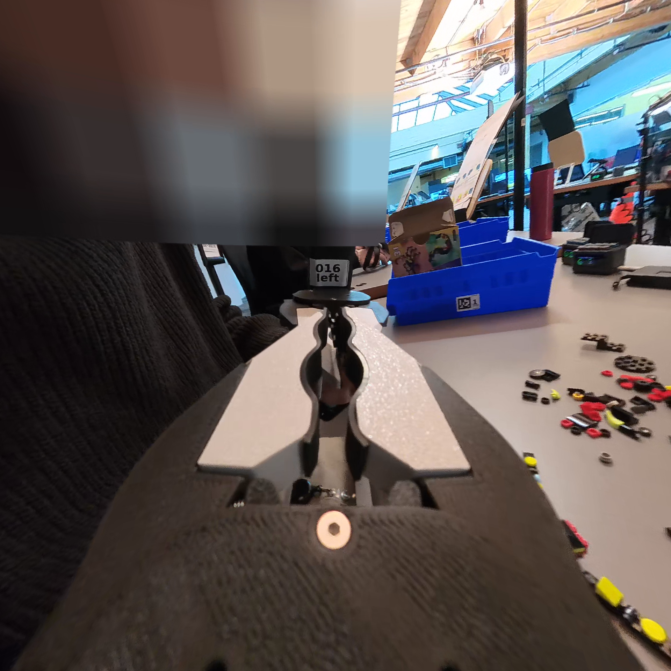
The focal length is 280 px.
Q: Please tell me the depth of the spot at pixel (x=639, y=441) as seen from the camera. (Unit: meters) A rough figure will do.
A: About 0.23 meters
Q: Quick one: depth of the spot at pixel (x=358, y=263)? (Unit: meters) A rough figure will do.
A: About 1.09 meters
Q: What's the depth to the spot at pixel (x=0, y=272)? (Unit: meters) A rough figure will do.
A: About 0.14 meters
